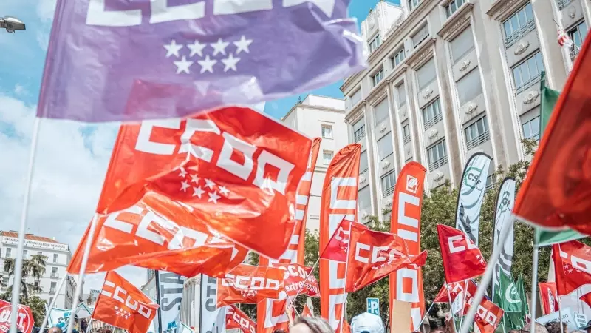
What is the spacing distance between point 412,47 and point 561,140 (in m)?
36.1

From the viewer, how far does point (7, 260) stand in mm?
62000

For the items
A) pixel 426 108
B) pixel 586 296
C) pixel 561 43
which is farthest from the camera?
pixel 426 108

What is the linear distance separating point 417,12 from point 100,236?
35128 millimetres

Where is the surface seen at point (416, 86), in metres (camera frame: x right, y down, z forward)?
(7.99, -5.30, 35.97)

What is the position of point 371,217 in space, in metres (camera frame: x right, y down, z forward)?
(3.90, 2.62, 27.69)

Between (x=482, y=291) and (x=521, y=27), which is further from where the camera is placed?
(x=521, y=27)

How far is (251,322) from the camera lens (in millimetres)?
12789

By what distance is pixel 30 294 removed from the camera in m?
66.5

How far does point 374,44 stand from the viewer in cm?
4362

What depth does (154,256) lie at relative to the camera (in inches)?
190

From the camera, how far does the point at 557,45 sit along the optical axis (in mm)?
24938

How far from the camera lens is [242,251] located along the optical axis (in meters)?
4.95

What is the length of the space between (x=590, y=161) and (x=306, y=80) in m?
1.61

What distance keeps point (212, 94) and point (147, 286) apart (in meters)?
69.3

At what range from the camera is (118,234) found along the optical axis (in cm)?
490

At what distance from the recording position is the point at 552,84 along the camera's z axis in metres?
25.2

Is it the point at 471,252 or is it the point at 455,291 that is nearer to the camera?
the point at 471,252

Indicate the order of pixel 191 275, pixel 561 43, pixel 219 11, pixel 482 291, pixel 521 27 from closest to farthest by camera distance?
pixel 482 291
pixel 219 11
pixel 191 275
pixel 561 43
pixel 521 27

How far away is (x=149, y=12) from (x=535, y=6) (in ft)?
88.8

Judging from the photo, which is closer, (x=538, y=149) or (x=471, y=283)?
(x=538, y=149)

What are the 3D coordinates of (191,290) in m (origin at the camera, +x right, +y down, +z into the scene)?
(-10.95, 13.05, 57.31)

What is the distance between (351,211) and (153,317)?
4.13 metres
